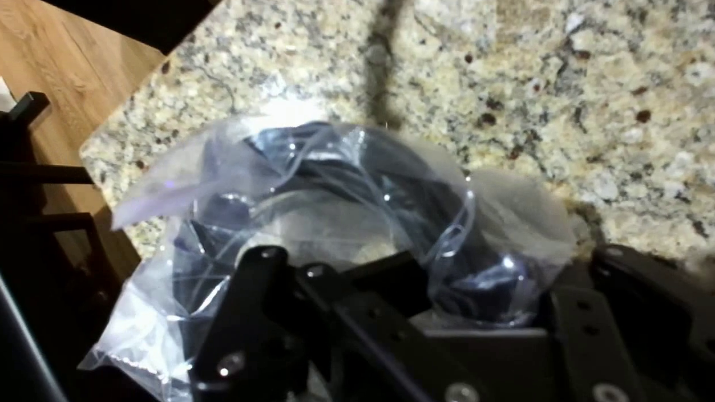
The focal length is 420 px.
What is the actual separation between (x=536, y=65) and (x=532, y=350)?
0.133 m

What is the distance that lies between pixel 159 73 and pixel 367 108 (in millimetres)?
127

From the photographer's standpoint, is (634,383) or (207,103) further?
(207,103)

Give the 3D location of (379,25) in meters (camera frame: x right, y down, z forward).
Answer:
(0.011, -0.084, 0.199)

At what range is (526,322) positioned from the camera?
0.096 metres

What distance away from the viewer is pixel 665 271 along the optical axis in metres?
0.110

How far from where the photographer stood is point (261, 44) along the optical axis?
0.220m

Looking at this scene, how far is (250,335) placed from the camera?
0.092 m

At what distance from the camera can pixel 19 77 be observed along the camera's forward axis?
1467 mm

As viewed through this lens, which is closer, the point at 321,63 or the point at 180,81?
the point at 321,63

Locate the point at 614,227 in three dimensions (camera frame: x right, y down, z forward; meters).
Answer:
(0.106, 0.011, 0.172)

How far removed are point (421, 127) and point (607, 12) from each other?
8.7 cm

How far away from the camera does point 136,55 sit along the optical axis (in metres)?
1.306

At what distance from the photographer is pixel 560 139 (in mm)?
176

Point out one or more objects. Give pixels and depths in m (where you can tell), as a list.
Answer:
- speckled granite counter [536,81]: 0.178 m
- clear plastic bag [518,219]

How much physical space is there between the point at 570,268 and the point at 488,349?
4.7 cm

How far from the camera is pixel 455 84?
0.189 meters

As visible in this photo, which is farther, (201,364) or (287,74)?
(287,74)
